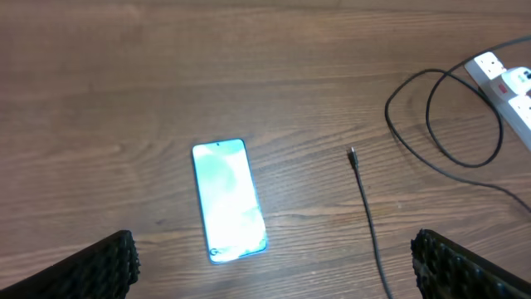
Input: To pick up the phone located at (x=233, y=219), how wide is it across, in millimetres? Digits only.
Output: 74
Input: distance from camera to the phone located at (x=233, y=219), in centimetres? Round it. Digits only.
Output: 35
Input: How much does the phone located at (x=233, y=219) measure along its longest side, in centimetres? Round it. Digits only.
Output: 16
